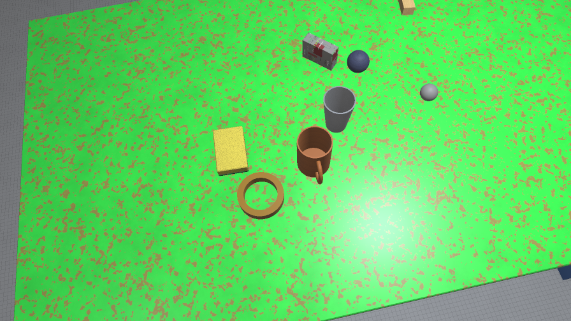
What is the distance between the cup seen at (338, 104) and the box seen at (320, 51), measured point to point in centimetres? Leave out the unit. 15.4
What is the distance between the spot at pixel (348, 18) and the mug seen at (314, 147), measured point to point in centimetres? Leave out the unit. 41.2
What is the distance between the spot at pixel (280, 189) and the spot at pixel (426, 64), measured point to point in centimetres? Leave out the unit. 51.6
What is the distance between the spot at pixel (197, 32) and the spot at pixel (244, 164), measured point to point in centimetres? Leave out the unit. 43.8
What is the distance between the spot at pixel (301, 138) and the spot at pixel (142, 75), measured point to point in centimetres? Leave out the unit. 48.2
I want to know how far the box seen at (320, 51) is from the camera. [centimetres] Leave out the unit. 107.0
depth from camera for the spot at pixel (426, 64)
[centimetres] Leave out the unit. 111.2
